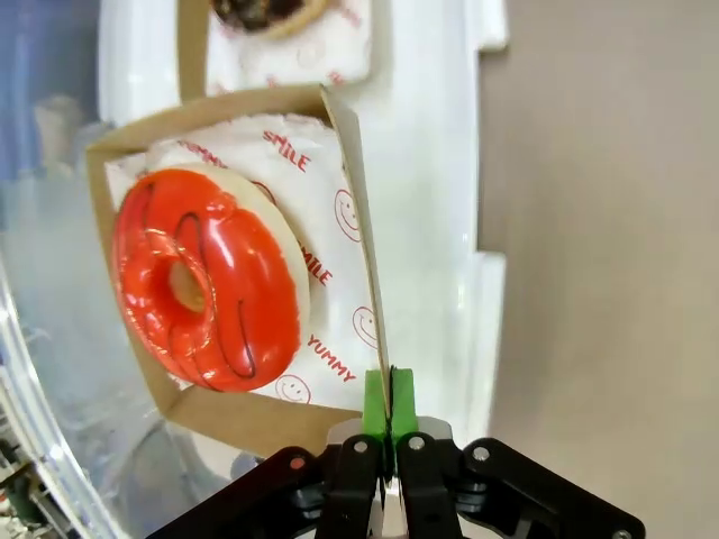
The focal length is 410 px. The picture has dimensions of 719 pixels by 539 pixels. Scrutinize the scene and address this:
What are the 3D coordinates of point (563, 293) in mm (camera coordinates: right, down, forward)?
(112, 10, 205)

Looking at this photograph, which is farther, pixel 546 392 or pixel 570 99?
pixel 546 392

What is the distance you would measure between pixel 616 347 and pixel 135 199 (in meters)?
0.25

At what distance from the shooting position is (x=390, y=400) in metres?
0.13

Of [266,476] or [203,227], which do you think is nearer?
[266,476]

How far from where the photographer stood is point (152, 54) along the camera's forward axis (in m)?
0.26

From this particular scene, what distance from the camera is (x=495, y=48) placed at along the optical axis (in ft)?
0.53

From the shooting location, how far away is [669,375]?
7.47 inches

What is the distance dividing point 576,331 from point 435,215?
105 mm

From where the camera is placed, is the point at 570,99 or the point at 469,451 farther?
the point at 570,99

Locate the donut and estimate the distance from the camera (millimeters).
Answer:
[208, 280], 124 millimeters

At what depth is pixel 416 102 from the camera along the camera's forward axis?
0.20 metres

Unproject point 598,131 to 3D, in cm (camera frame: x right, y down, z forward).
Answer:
(12.1, -7.3, 17.3)

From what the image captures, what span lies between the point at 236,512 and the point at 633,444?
25.3 cm

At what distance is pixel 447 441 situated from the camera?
0.10 m

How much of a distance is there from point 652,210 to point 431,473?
179 mm

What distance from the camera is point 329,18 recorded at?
20.0 centimetres

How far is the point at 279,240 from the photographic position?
12.4cm

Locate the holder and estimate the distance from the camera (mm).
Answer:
[226, 405], 181 mm
